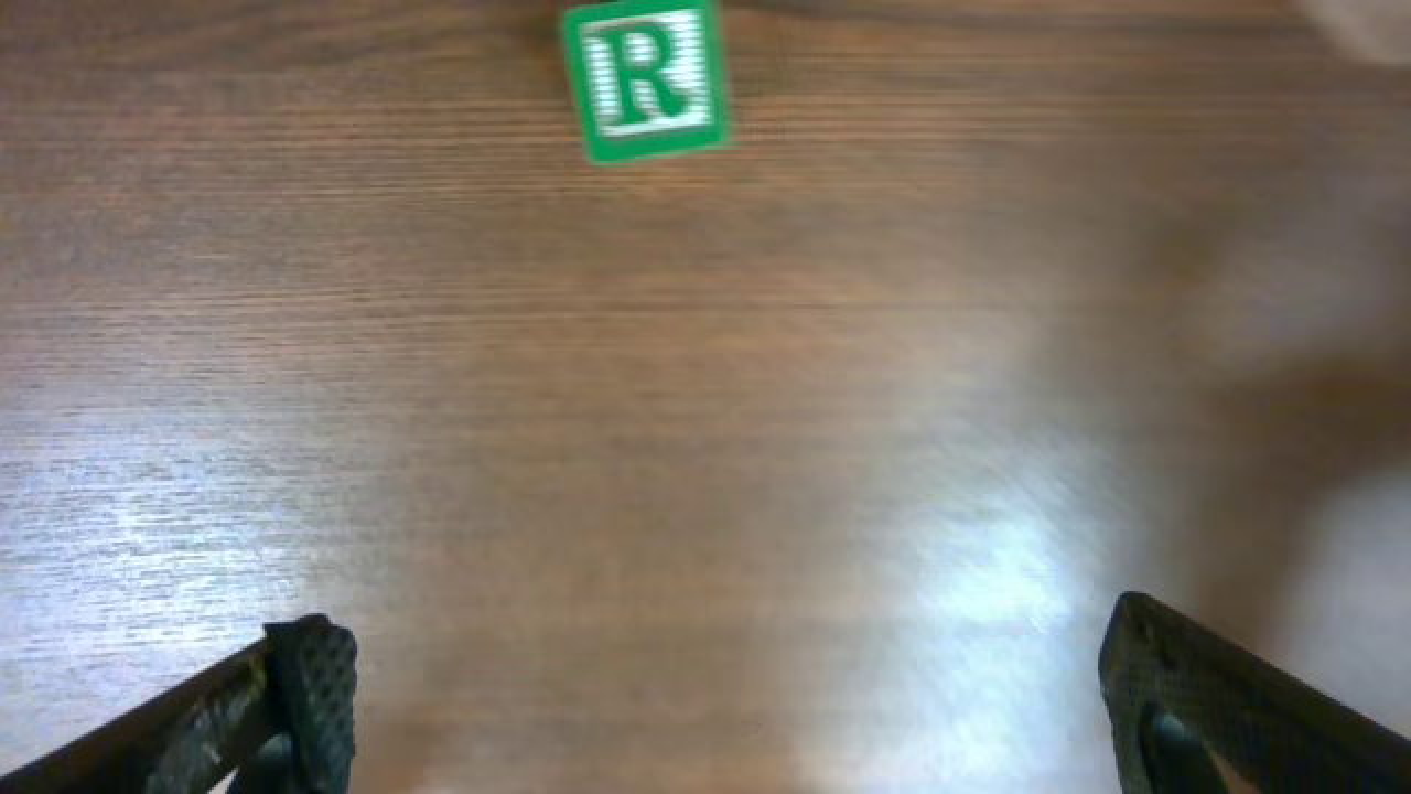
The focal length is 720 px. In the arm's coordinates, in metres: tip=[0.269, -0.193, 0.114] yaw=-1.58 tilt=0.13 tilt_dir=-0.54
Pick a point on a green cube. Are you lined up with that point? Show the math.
Green cube: at (644, 47)
Going straight down, the gripper lands at: (675, 376)
Error right in the picture ≈ -0.007 m
Error up in the picture ≈ 0.085 m
Picture right, in the arm's axes = (cos(yaw), sin(yaw)) = (cos(-1.58), sin(-1.58)) = (-0.009, -1.000)
Picture up, in the arm's axes = (-sin(yaw), cos(yaw)) = (1.000, -0.009)
Move = error right * picture right + error up * picture up = -0.007 * (-0.009, -1.000) + 0.085 * (1.000, -0.009) = (0.085, 0.006) m
New position = tip + move = (0.269, -0.193) + (0.085, 0.006) = (0.354, -0.187) m
Distance to move = sqrt(0.085^2 + 0.006^2) = 0.085 m
Lined up (within 0.02 m)? 0.085 >= 0.02, so no
